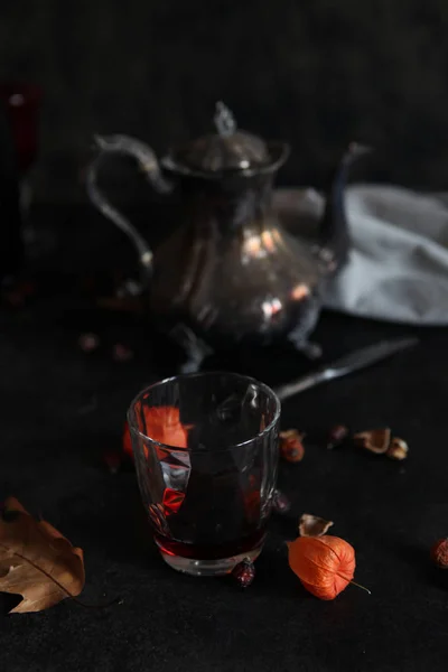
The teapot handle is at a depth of 1014 millimeters.
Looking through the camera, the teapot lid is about 949 millimeters away.
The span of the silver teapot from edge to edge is 218 millimeters.
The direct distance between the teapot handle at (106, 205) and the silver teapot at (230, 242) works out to 111 millimeters.
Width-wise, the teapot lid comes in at 69 millimeters.
